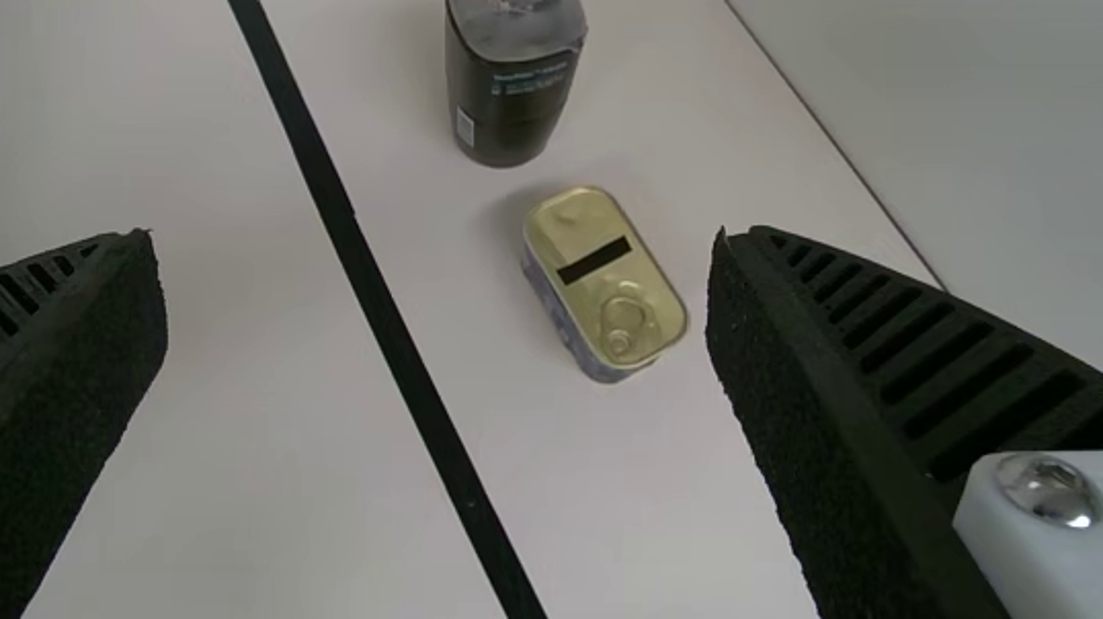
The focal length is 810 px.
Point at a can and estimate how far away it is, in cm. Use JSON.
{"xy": [611, 304], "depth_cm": 42.1}
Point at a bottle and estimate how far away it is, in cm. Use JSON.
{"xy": [517, 27], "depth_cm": 39.0}
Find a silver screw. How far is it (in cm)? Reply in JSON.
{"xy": [1050, 488], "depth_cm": 6.1}
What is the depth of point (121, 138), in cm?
49.7
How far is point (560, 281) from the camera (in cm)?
42.6
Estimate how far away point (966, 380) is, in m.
0.077
